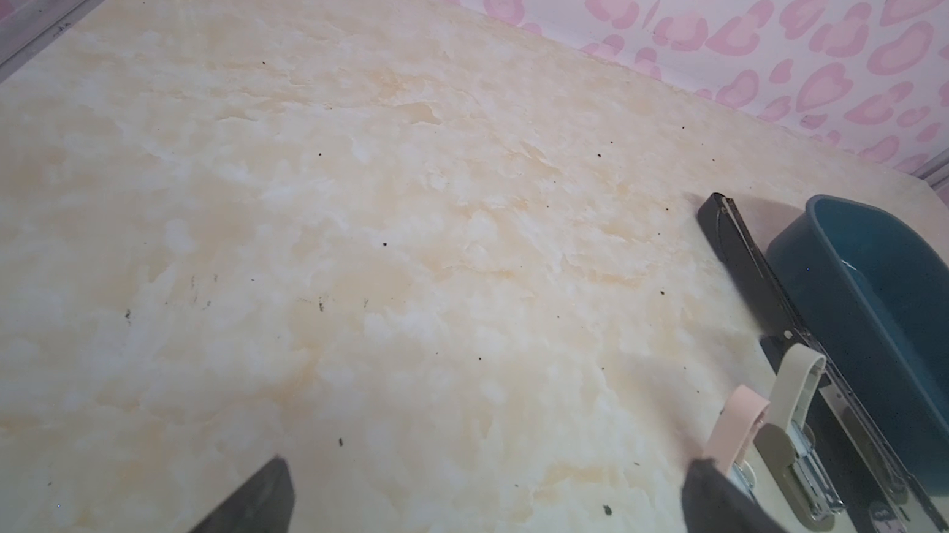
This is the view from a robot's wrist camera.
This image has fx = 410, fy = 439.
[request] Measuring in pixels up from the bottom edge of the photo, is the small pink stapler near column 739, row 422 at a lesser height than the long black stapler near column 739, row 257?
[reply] yes
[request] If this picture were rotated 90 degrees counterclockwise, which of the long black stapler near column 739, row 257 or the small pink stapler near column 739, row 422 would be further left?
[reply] the long black stapler
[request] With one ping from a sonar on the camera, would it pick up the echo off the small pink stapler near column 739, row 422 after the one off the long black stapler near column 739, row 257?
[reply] no
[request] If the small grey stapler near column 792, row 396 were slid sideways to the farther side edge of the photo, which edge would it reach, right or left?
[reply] left
